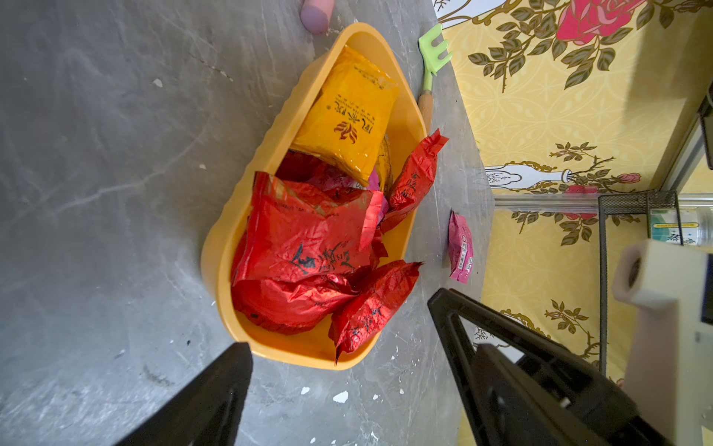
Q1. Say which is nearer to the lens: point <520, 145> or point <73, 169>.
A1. point <73, 169>

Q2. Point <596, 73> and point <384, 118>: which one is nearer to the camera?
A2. point <384, 118>

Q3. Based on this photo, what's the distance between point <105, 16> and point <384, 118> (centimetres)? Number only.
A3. 16.6

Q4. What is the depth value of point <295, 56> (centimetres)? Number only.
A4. 22.4

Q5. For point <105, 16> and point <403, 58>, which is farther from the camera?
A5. point <403, 58>

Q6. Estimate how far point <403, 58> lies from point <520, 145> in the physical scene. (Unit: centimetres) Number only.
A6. 48.9

